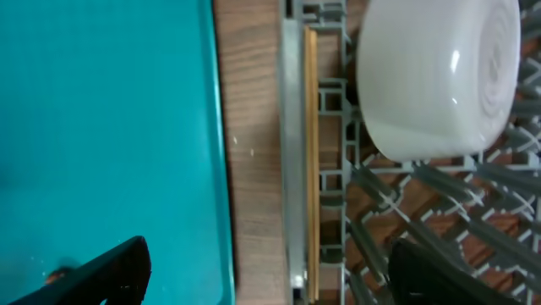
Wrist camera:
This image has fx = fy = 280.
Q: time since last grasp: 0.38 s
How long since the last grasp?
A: 0.38 s
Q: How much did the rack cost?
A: can't tell from the photo
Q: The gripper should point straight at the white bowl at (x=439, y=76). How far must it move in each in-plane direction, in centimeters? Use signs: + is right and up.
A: (+7.7, +5.1)
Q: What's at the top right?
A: an upturned white bowl or cup
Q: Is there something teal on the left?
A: Yes, a teal surface fills the left side.
